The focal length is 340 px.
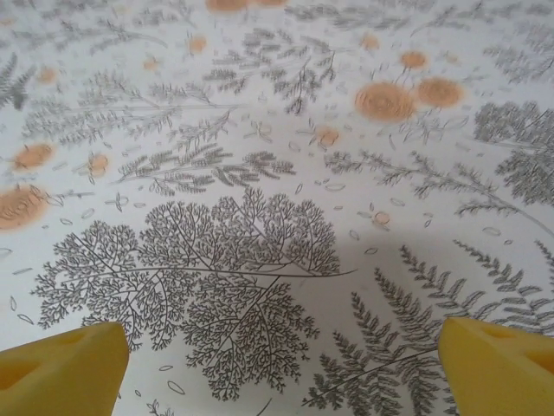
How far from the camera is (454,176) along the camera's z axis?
20.1 cm

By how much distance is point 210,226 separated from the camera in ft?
0.613

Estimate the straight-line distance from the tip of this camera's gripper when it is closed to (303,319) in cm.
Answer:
7.0

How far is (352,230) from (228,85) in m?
0.143

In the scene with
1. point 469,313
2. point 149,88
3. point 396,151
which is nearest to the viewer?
point 469,313

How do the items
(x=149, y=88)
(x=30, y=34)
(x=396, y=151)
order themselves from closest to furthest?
(x=396, y=151) → (x=149, y=88) → (x=30, y=34)

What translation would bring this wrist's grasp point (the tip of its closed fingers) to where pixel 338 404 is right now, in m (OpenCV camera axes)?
(0.024, 0.047, 0.048)

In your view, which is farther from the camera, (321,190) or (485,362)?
(321,190)

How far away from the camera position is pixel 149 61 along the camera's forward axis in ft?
0.866

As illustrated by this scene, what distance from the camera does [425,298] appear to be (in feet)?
0.538

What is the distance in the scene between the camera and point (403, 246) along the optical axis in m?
0.178

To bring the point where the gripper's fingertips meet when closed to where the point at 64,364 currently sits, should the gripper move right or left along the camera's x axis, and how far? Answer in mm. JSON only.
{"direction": "left", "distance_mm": 46}

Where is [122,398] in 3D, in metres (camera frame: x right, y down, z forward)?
(-0.068, 0.082, 0.144)

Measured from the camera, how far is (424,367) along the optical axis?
0.486 ft

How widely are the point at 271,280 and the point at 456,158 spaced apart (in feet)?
0.451

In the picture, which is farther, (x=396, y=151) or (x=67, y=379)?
(x=396, y=151)

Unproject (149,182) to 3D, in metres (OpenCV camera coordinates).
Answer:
(-0.078, -0.015, 0.203)

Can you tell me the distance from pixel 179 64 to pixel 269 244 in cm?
17.0

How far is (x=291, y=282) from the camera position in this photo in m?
0.169

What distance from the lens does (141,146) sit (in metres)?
0.218

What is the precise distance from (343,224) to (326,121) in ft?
0.257

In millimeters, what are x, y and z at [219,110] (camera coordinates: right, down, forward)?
(-42, -67, 234)

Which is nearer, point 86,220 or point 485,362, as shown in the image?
point 485,362

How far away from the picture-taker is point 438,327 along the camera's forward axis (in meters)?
0.157

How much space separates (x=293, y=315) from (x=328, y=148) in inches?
4.18

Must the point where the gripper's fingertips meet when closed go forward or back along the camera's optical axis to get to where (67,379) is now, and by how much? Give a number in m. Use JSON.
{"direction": "back", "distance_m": 0.024}

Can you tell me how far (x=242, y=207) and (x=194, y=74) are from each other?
0.126 metres
